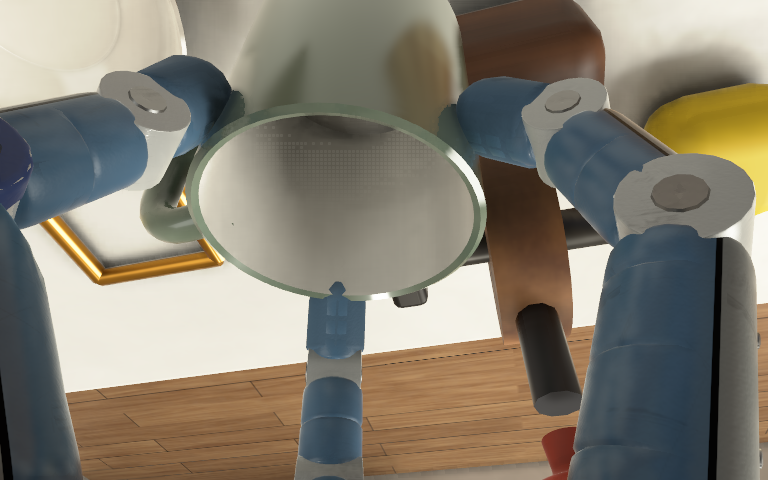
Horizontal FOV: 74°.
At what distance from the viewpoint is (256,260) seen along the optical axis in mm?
148

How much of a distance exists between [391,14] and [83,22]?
278mm

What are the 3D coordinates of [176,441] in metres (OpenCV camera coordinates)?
(-0.945, 0.917, 2.301)

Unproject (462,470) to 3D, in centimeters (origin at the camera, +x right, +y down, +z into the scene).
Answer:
(37.6, 110.3, 241.9)

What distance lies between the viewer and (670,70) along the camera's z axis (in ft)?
1.096

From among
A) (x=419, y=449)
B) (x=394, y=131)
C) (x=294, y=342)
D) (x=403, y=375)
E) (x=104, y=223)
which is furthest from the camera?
(x=419, y=449)

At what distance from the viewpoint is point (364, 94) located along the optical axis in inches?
3.99

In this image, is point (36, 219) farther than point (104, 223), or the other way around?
point (104, 223)

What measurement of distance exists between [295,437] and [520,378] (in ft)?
3.404

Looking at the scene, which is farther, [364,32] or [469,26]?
[469,26]

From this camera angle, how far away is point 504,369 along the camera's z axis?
186.4 centimetres

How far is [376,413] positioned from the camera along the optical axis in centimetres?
209.7

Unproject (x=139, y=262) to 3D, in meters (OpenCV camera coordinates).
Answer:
(-0.223, 0.021, 0.461)

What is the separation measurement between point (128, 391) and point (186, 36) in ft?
6.732

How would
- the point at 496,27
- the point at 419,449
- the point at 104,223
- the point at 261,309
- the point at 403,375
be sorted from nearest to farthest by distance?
the point at 496,27 → the point at 104,223 → the point at 261,309 → the point at 403,375 → the point at 419,449

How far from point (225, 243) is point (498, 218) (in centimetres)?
9.5

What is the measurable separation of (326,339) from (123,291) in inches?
16.40

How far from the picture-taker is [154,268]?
0.451m

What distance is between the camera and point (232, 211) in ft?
0.472

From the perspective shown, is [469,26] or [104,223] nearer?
[469,26]

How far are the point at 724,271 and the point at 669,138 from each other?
0.297m

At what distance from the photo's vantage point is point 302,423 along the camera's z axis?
0.144 metres

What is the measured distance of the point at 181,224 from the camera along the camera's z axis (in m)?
0.146
